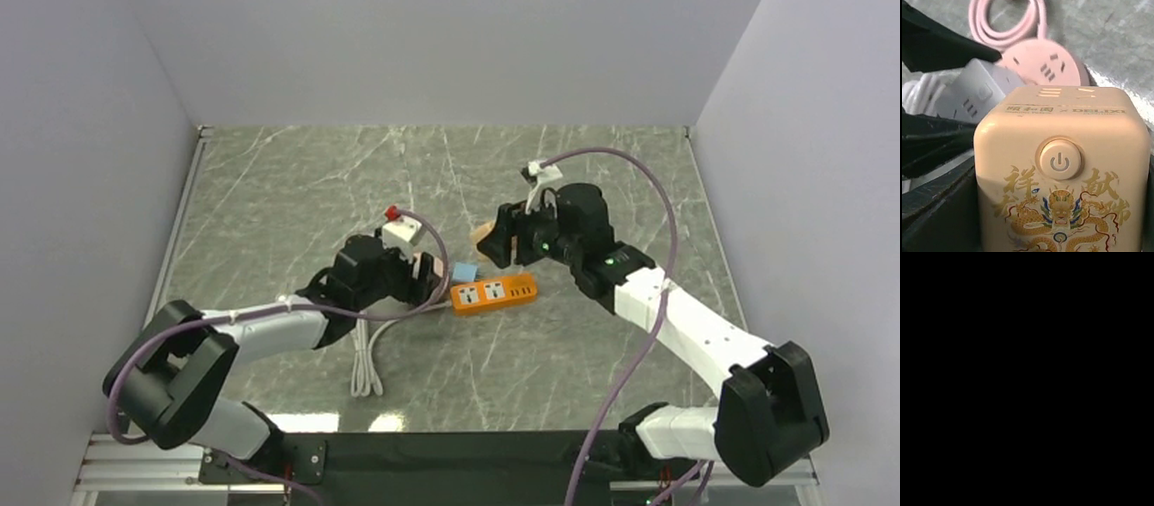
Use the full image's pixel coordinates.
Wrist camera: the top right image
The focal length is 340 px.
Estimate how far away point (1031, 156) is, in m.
0.105
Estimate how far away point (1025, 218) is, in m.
0.110
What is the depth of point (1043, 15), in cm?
36.0
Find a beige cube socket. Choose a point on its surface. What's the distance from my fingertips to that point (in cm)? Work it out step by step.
Where the fingertips would meet: pixel (1064, 154), depth ≈ 14.9 cm
Beige cube socket: pixel (1063, 209), depth ≈ 10.8 cm
Forward = object depth − fingertip depth = 10.8 − 14.9 = -4.1 cm
Right of the fingertips ≈ 0.1 cm
Down from the fingertips ≈ 1.3 cm
Straight-line distance = √(forward² + right² + down²) = √((-4.1)² + 0.1² + 1.3²) = 4.3 cm
